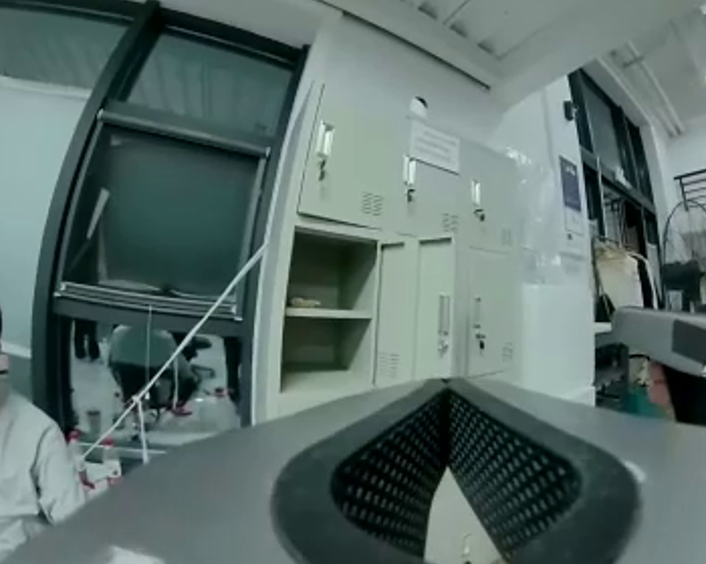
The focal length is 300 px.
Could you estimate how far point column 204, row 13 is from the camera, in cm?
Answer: Approx. 132.0 cm
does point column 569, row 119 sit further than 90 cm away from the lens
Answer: Yep
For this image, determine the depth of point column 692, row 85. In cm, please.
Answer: Approx. 241.5 cm
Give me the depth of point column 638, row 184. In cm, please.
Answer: Approx. 340.5 cm
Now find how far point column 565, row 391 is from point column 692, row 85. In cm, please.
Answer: Approx. 635.5 cm
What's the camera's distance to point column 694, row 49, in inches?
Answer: Approx. 72.3 in
